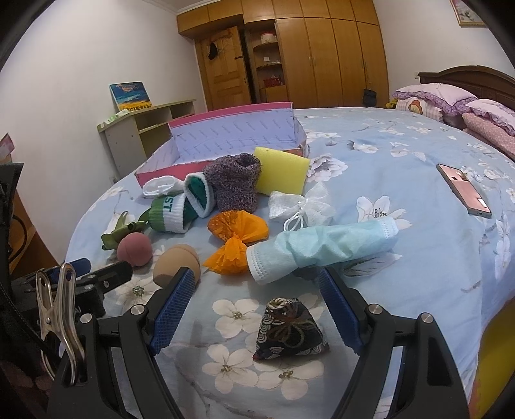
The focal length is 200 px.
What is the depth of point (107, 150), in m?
1.192
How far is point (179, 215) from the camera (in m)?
0.214
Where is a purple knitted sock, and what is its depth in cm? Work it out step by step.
Pixel: (235, 184)
Endpoints: (206, 181), (256, 183)
Apparent span = sqrt((256 - 206)^2 + (183 - 181)^2) = 50 px
Actual span: about 5.8 cm
Distance = focal length * actual span / apparent span = 200 * 5.8 / 50 = 23.2 cm
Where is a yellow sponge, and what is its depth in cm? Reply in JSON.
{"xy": [282, 171], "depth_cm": 22.3}
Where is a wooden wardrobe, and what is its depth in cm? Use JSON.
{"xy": [322, 61], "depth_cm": 204.7}
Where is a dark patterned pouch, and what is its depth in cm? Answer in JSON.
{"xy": [290, 329], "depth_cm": 10.1}
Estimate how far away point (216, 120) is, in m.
0.369
